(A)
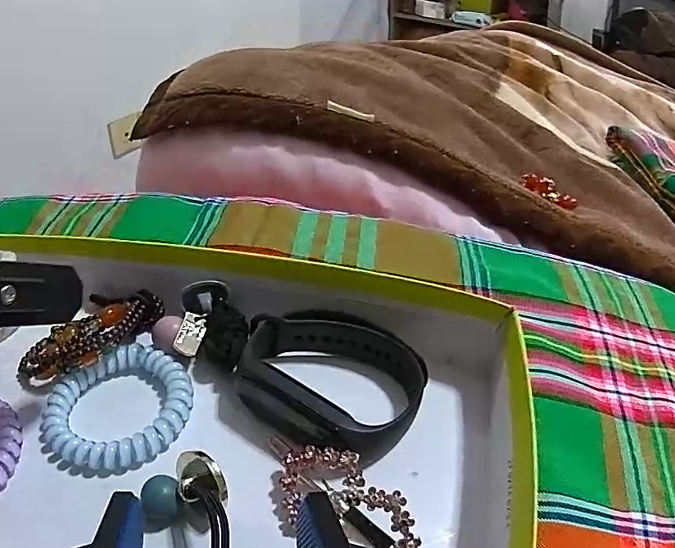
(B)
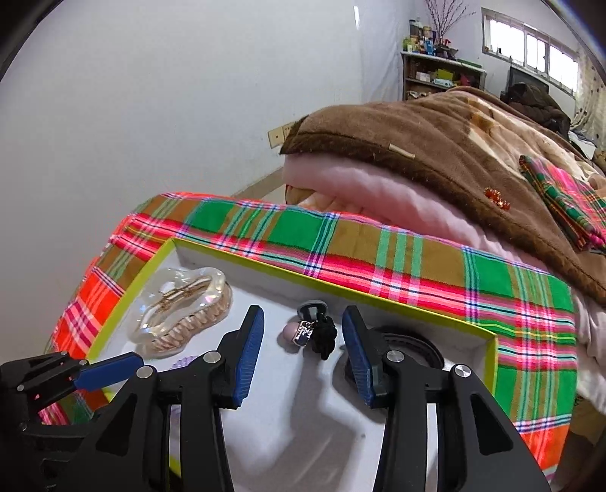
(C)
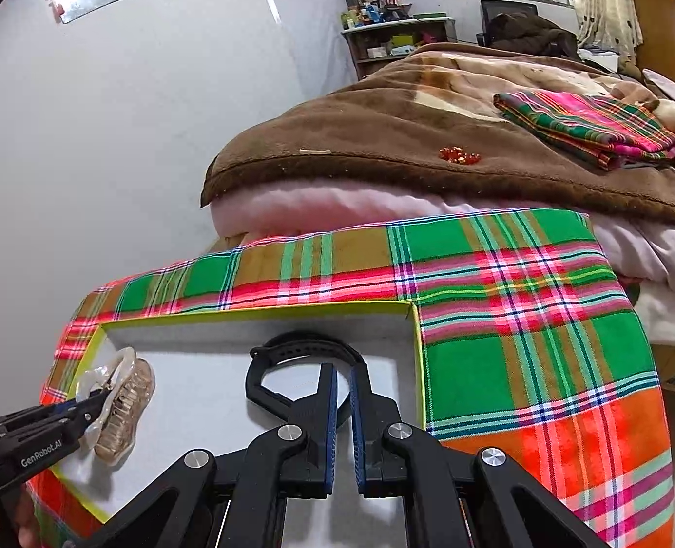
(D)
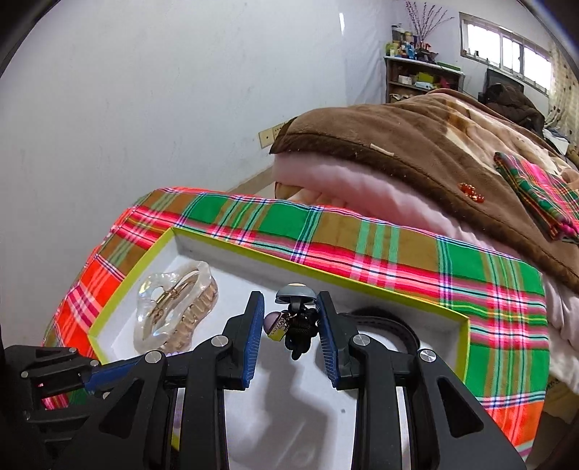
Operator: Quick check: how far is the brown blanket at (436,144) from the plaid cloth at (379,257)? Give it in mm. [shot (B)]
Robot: 266
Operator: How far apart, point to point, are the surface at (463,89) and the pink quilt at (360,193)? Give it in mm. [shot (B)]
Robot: 1359
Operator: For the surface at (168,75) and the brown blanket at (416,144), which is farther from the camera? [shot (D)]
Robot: surface at (168,75)
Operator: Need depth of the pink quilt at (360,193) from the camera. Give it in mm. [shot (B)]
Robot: 311
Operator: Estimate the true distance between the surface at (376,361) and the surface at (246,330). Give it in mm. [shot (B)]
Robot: 55
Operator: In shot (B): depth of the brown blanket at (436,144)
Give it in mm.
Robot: 305
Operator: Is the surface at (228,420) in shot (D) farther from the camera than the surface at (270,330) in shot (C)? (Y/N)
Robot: N
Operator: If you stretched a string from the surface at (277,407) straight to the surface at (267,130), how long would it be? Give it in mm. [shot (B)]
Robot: 1096
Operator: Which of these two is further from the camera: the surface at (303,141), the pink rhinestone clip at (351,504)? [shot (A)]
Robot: surface at (303,141)
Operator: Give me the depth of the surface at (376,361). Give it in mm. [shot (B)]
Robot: 75
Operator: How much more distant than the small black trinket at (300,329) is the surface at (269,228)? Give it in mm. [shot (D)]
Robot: 121
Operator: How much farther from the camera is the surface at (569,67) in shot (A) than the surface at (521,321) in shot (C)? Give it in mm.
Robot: 698
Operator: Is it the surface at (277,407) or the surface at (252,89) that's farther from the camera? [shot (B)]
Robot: surface at (252,89)
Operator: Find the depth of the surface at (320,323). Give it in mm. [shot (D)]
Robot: 105
